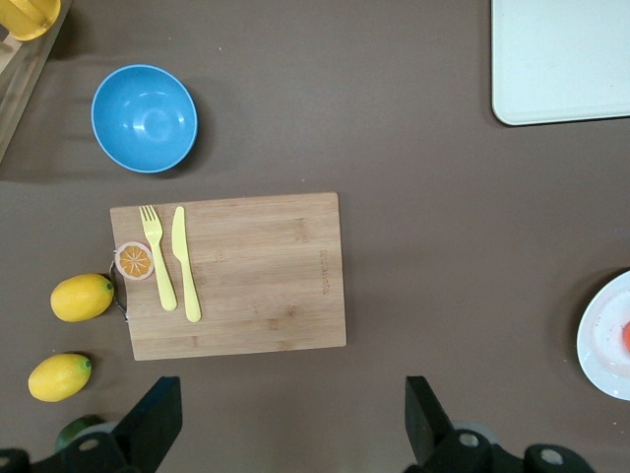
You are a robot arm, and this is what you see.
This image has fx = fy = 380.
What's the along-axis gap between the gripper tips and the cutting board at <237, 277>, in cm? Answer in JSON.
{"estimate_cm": 40.1}
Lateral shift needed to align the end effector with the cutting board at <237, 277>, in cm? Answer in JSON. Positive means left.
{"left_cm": 11.0}
